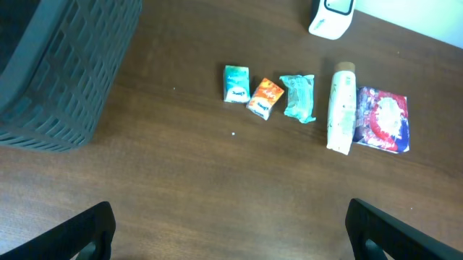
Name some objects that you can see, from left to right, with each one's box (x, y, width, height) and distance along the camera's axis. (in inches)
1. gray plastic basket: [0, 0, 142, 152]; 9.3 in
2. teal wrapped packet: [224, 65, 26, 38]; 18.9 in
3. orange small packet: [247, 78, 37, 42]; 19.2 in
4. teal wrapped packet: [280, 75, 36, 49]; 18.7 in
5. white black device: [309, 0, 47, 40]; 21.7 in
6. white tube: [327, 62, 29, 93]; 20.3 in
7. purple red packet: [353, 87, 56, 66]; 19.6 in

